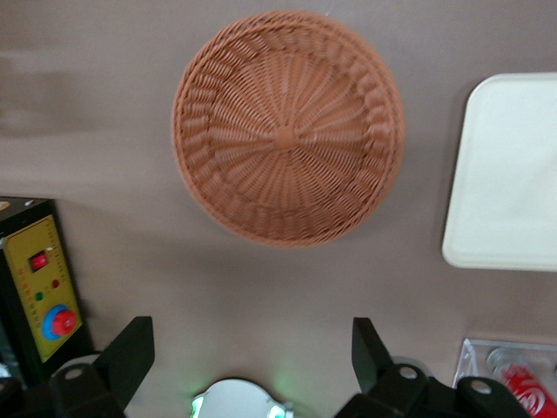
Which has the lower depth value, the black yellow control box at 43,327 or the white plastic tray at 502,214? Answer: Looks like the white plastic tray.
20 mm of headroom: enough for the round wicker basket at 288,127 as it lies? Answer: no
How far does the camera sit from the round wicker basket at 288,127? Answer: Looks like 458 mm.
